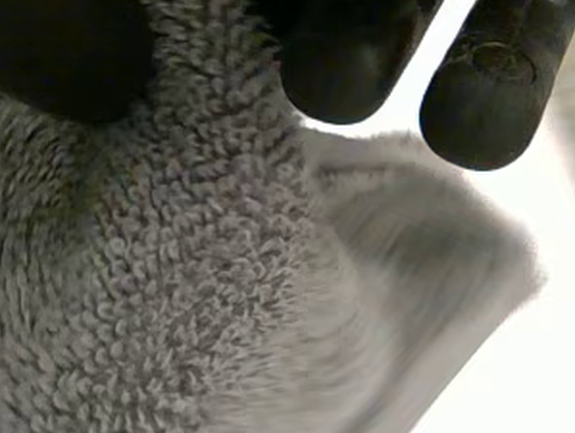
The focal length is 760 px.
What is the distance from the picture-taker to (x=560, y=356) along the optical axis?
21.52 inches

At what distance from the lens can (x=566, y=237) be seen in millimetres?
618

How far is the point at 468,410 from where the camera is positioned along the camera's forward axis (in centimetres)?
45.2

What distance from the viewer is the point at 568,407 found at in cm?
53.3
